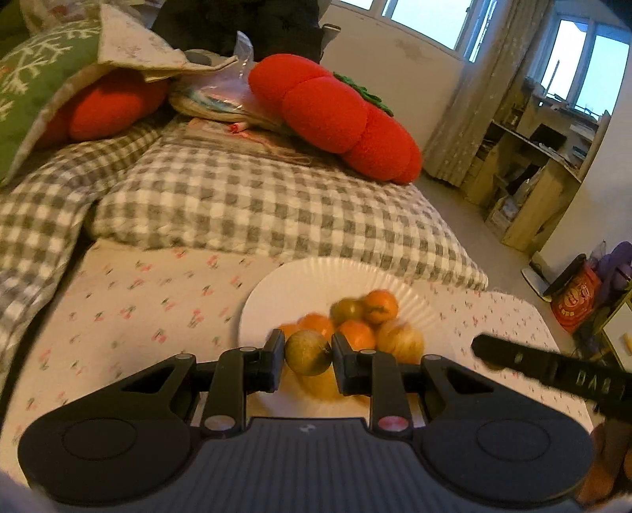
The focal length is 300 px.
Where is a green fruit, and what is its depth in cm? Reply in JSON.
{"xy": [308, 349], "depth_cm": 14.2}
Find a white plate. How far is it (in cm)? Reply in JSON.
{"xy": [301, 287], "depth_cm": 29.4}
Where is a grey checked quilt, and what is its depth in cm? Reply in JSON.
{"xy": [192, 195], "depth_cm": 31.0}
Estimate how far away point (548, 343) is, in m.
0.407
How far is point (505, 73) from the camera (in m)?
1.461
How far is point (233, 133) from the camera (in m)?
0.444
